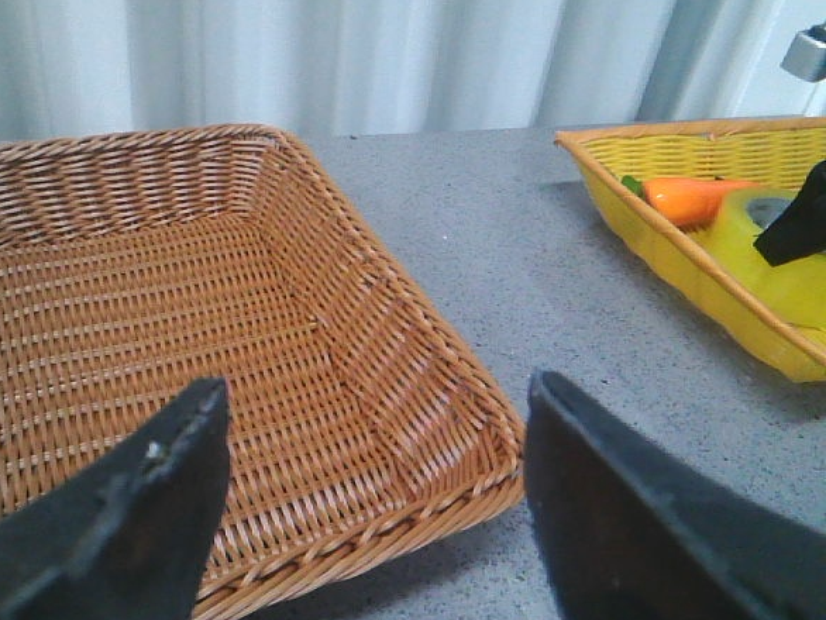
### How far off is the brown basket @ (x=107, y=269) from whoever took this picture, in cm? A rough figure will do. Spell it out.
forty-two centimetres

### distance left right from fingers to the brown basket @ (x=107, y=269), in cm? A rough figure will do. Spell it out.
left sixteen centimetres

